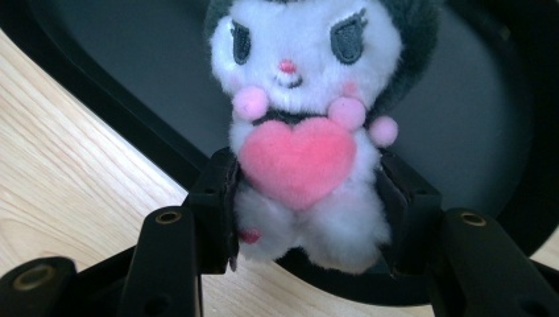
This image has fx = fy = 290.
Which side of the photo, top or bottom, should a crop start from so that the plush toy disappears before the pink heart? top
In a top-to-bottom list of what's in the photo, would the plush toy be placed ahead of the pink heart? yes
